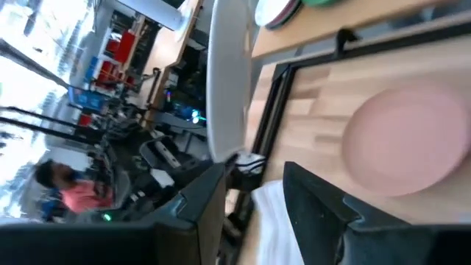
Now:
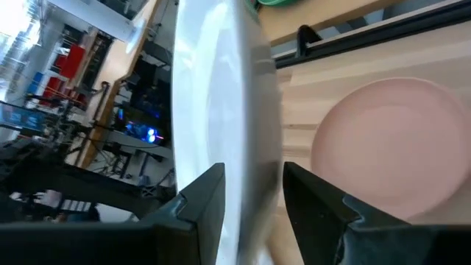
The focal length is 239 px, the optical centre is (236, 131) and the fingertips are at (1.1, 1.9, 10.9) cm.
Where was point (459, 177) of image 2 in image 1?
[452, 164]
